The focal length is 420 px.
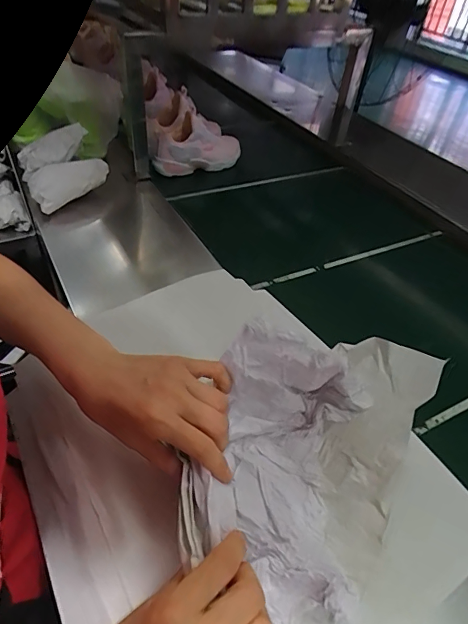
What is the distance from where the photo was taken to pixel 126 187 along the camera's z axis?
882 mm

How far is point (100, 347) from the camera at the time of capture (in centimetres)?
35.0

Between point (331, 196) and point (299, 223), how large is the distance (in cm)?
16.2

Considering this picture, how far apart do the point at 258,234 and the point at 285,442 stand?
3.432ft

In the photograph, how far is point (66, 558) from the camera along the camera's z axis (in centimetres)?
33.7

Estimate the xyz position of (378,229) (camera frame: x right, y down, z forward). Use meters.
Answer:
(0.367, -0.209, 1.080)

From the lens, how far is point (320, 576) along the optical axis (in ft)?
0.926

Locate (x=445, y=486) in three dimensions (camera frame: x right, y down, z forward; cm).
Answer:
(18.8, 15.6, 37.9)

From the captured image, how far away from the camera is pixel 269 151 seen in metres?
1.314

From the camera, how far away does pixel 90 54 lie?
1300 mm

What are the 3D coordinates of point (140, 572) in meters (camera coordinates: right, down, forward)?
(-0.068, 0.190, 0.307)

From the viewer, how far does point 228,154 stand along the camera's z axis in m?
0.980

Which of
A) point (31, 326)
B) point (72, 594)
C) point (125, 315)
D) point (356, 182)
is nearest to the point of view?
point (72, 594)

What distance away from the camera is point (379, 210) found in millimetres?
1045

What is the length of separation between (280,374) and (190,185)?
2.277 feet

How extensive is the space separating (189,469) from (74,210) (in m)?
0.600

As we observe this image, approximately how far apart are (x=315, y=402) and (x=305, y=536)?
10.9 cm

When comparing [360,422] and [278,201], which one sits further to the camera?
[278,201]

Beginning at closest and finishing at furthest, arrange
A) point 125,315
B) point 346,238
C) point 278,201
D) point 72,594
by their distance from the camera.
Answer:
1. point 72,594
2. point 125,315
3. point 346,238
4. point 278,201

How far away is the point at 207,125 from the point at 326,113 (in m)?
0.718

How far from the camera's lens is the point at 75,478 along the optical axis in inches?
14.19

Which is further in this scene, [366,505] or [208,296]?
[208,296]

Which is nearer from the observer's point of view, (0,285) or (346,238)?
(0,285)
